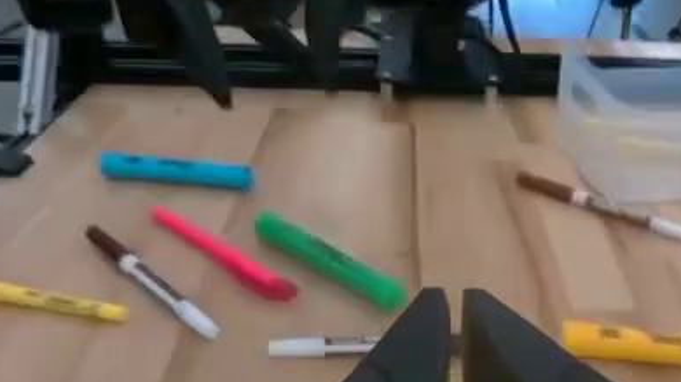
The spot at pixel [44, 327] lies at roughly 33.9 centimetres from the camera.
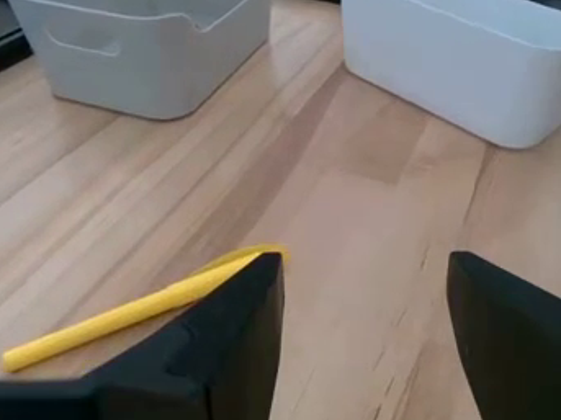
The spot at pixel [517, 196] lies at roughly 32.6 centimetres from the camera.
